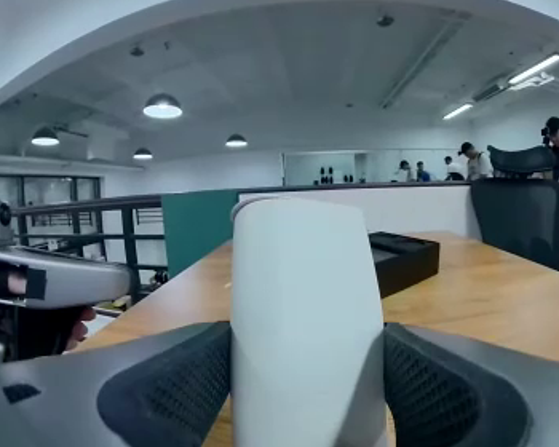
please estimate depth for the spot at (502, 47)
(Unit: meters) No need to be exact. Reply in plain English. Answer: The camera is separated from the spot at (502, 47) by 2.34 m.
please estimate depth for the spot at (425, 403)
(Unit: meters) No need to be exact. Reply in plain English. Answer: The camera is separated from the spot at (425, 403) by 0.06 m.
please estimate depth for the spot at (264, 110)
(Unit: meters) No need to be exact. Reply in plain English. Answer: The camera is separated from the spot at (264, 110) by 5.51 m.
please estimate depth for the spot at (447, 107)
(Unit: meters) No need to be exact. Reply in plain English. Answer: The camera is separated from the spot at (447, 107) by 4.69 m.
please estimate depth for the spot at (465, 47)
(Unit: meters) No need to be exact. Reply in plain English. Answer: The camera is separated from the spot at (465, 47) by 2.65 m.
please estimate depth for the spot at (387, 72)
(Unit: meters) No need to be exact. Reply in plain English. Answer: The camera is separated from the spot at (387, 72) by 3.87 m.
